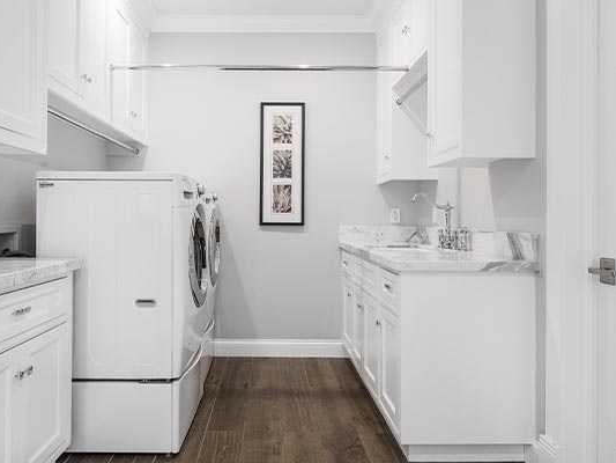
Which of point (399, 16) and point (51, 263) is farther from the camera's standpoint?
point (399, 16)

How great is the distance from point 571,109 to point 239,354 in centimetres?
283

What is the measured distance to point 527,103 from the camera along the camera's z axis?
2.05 m

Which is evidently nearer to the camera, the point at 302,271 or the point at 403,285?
the point at 403,285

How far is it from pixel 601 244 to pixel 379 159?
2.07 m

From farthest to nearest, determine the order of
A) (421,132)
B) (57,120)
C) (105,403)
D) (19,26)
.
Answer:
(421,132) → (57,120) → (105,403) → (19,26)

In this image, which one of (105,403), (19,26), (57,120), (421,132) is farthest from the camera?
(421,132)

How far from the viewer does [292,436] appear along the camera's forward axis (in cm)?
232

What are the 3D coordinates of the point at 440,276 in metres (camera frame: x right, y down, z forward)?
(0.57, 0.19, 2.06)

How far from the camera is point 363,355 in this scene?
285 centimetres

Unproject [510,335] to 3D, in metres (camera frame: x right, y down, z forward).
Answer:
(0.87, 0.45, 2.07)

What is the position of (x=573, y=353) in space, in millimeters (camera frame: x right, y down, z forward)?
(1003, 463, 1839)

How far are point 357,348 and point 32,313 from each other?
6.60 ft

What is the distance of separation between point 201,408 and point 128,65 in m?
2.29

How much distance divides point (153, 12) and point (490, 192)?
2.79m

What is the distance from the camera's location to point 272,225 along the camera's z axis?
3.73m

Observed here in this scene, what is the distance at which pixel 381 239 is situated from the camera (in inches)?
149

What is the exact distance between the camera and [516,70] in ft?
6.73

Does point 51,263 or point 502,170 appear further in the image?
point 502,170

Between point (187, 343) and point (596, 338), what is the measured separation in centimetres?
171

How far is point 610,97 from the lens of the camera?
1.72 meters

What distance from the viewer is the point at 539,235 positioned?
80.5 inches

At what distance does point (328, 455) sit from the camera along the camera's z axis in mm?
2150
